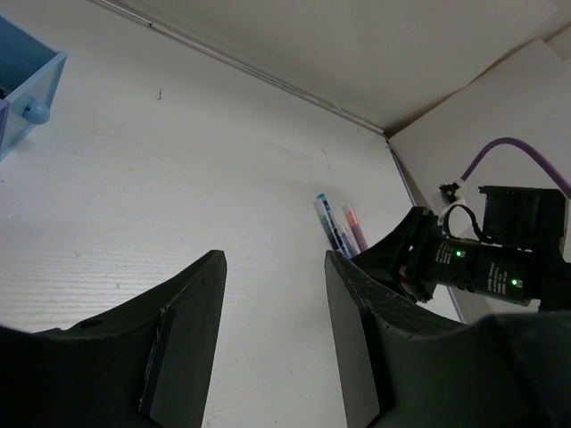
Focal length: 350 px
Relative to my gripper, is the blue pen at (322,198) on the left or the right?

Going by the photo, right.

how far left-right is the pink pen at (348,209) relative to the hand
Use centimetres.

Just about 10.7 cm to the right.

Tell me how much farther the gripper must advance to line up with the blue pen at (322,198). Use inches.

Approximately 11.2 in.

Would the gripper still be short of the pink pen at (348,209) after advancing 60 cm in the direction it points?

no

